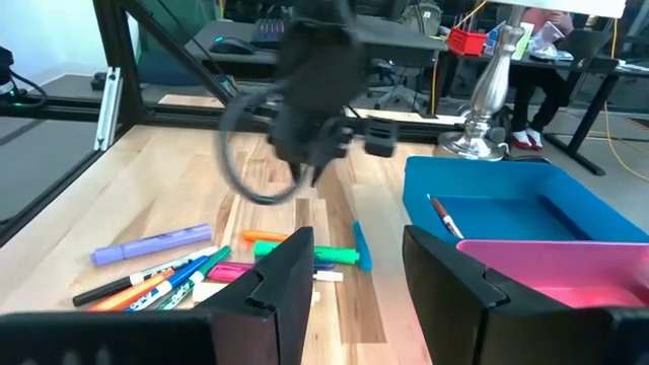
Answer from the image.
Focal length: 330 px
Prompt: For the longest reach from an image edge to the pink tray at (591, 274), should the arm enter from the left or right edge?
Response: Left.

Prompt: When listing objects in order starting from the image's right edge, does the purple marker at (197, 233) come after or before the gripper?
Response: After.

